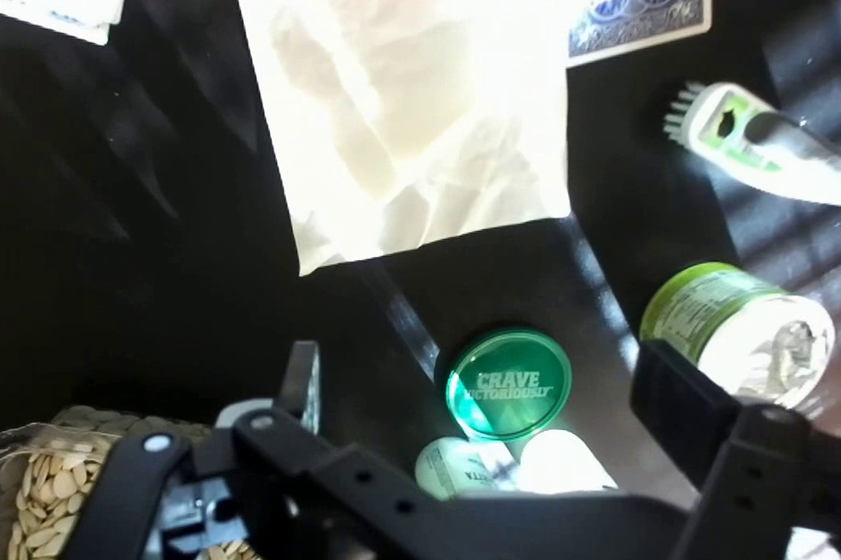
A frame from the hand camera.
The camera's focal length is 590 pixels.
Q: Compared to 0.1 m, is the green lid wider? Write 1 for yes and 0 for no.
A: 0
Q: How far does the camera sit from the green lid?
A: 0.396 m
